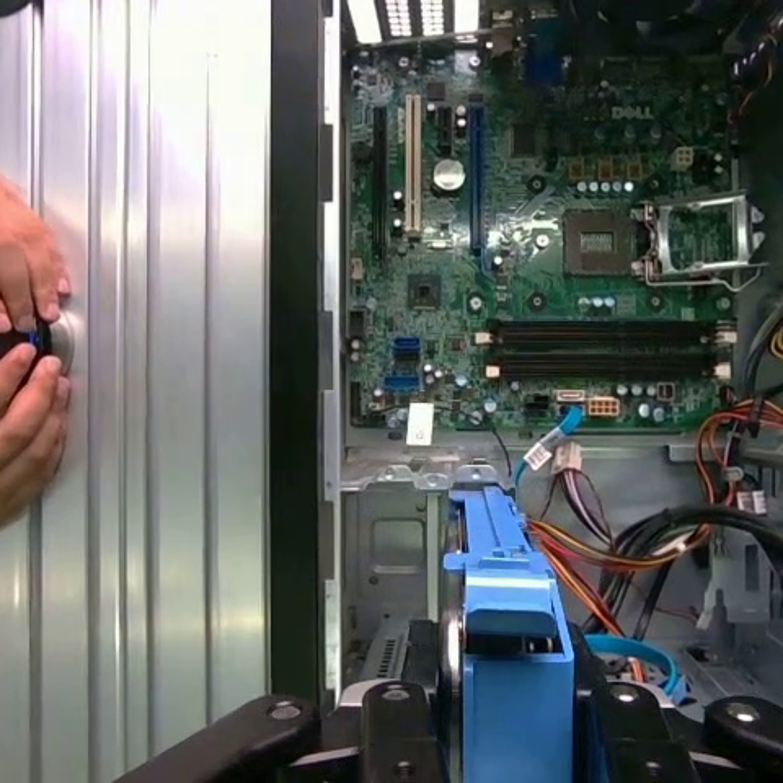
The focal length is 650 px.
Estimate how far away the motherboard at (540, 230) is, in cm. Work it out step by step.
True size: about 23.0 cm
Opposite edges: (538, 428), (542, 62)
Size in the image = sqrt((542 - 538)^2 + (428 - 62)^2) = 366 px
Distance from the camera = focal length * true size / size in the image = 650 * 23.0 / 366 = 40.8 cm
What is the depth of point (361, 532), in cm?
42.2
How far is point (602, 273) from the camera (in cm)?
40.5
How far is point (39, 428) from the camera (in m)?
0.398
